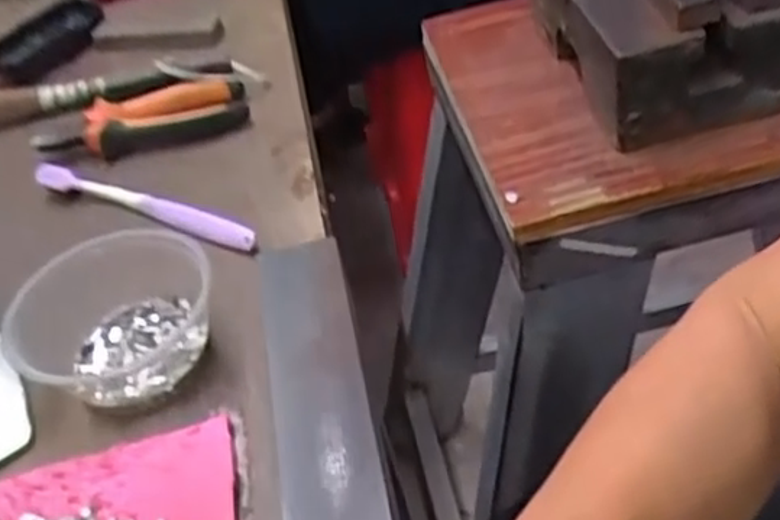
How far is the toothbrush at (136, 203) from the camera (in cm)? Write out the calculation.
Edges: (35, 170), (256, 242)
Actual span across the line of sight ≈ 15.4 cm
Span in the image = sqrt((256 - 35)^2 + (242 - 170)^2) = 232 px
Focal length ≈ 890 px
Depth = focal length * actual span / span in the image = 890 * 15.4 / 232 = 59.1 cm
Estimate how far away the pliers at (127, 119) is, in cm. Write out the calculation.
Edges: (31, 143), (246, 103)
Actual span across the line of sight ≈ 16.1 cm
Span in the image = sqrt((246 - 31)^2 + (143 - 103)^2) = 219 px
Depth = focal length * actual span / span in the image = 890 * 16.1 / 219 = 65.4 cm
